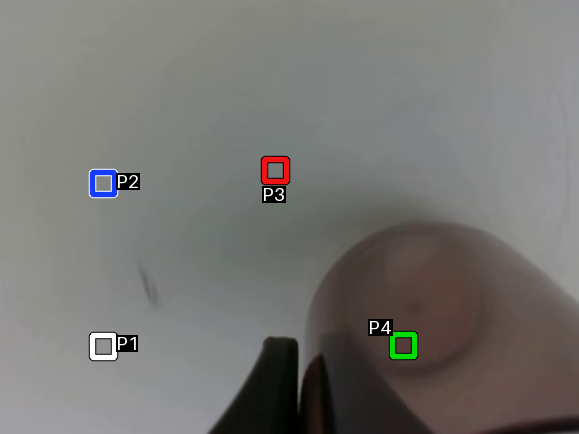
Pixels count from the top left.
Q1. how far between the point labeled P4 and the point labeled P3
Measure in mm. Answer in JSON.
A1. {"answer_mm": 59}

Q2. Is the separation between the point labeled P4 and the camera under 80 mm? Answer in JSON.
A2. {"answer": false}

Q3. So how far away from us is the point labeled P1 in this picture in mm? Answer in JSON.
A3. {"answer_mm": 153}

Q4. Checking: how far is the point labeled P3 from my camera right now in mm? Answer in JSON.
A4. {"answer_mm": 145}

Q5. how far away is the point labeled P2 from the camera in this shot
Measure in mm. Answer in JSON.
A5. {"answer_mm": 144}

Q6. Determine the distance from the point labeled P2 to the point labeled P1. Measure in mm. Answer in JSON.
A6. {"answer_mm": 45}

